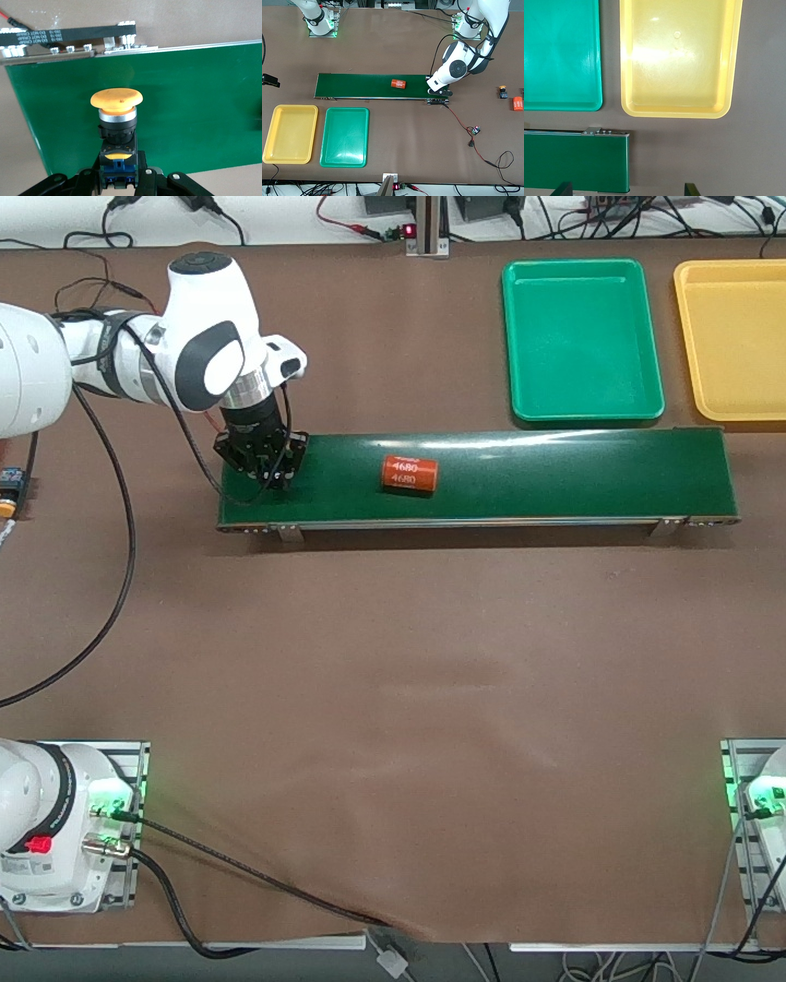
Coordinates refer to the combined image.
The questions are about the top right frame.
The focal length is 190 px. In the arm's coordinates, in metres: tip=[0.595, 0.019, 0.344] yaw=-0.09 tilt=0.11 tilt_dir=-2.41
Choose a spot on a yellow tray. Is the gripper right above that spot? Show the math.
Yellow tray: at (681, 59)
Where the gripper would land: (647, 117)
Gap right in the image ~ 0.084 m
Gap up in the image ~ 0.141 m
Image right, in the arm's axes = (cos(yaw), sin(yaw)) = (cos(-0.09), sin(-0.09)) = (0.996, -0.090)
Image up, in the arm's axes = (-sin(yaw), cos(yaw)) = (0.090, 0.996)
Move = gap right * image right + gap up * image up = 0.084 * (0.996, -0.090) + 0.141 * (0.090, 0.996) = (0.096, 0.133) m
Target = tip + move = (0.595, 0.019) + (0.096, 0.133) = (0.691, 0.152) m
Length of the move = sqrt(0.096**2 + 0.133**2) = 0.164 m
Lined up (within 0.02 m)? 0.164 >= 0.02, so no
